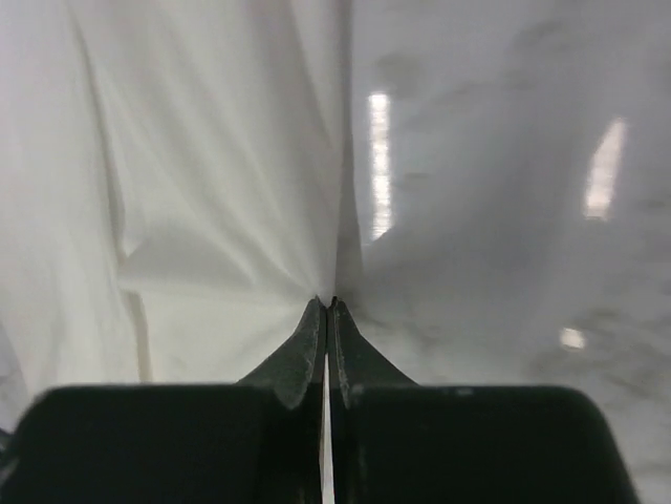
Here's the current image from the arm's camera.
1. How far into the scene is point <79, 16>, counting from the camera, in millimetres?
154 mm
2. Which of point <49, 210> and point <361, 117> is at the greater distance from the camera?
Point <49, 210>
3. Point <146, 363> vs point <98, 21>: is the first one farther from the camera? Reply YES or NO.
YES
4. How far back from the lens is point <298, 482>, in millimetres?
58 mm
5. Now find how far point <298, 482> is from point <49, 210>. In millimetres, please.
217 mm
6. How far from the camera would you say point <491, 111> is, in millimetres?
108 mm
